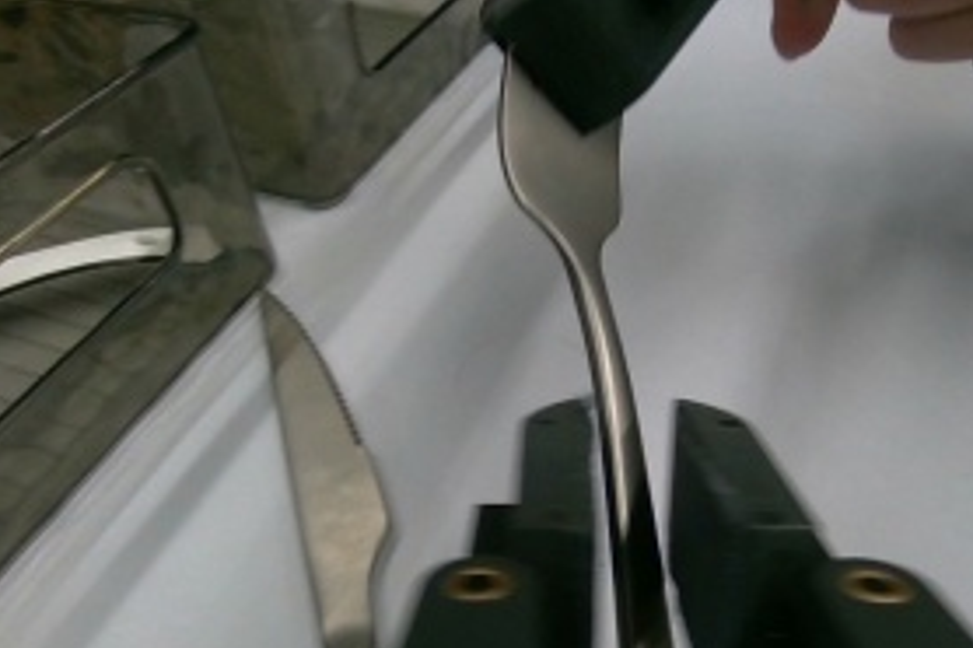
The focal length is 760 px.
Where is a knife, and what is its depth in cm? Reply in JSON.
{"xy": [334, 478], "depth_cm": 19.4}
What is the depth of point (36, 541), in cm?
18.6
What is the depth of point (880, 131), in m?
0.30
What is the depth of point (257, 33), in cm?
22.0
